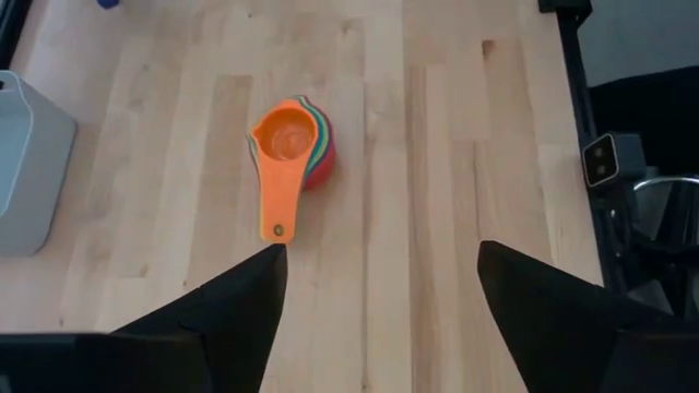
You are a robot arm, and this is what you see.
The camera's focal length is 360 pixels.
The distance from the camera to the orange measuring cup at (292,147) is 34.7 cm.
